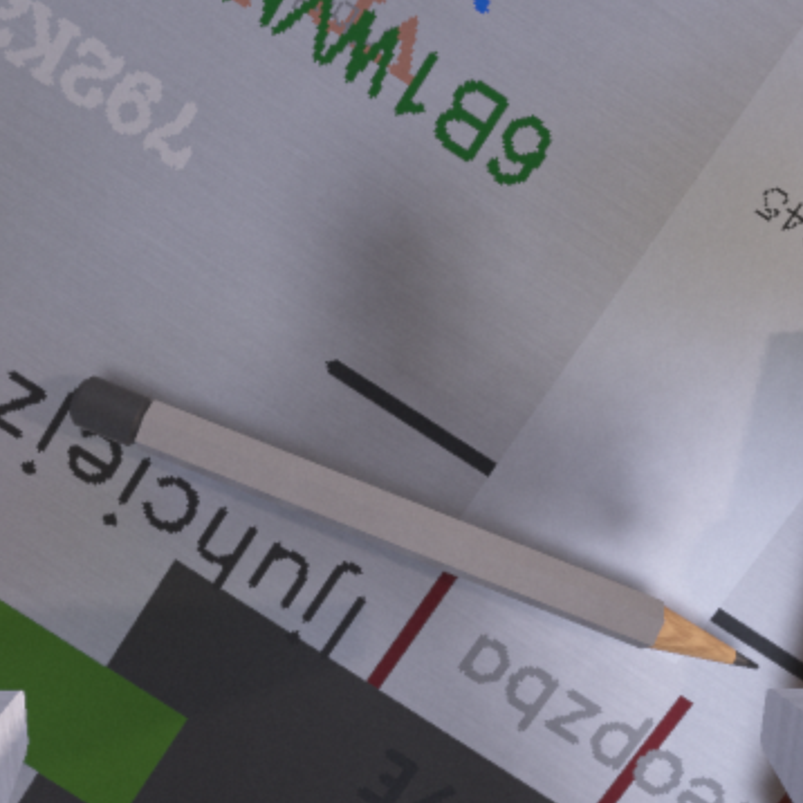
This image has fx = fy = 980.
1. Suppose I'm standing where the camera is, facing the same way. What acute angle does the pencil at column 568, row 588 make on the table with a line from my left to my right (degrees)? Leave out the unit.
22
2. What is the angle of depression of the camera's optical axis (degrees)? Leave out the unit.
82
